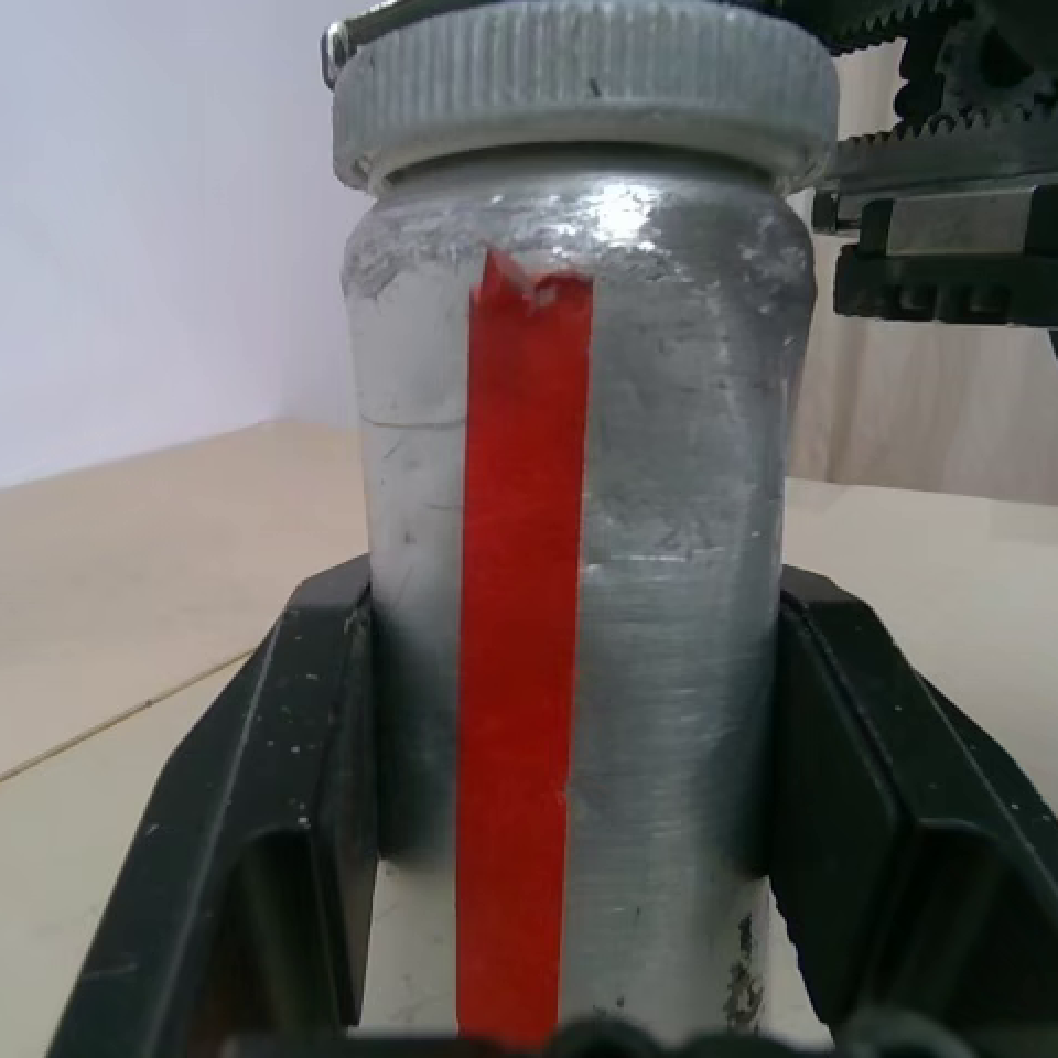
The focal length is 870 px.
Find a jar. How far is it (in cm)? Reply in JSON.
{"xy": [569, 552], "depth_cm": 6.6}
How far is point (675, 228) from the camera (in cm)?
6.3
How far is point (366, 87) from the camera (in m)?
0.067
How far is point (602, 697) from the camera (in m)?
0.069
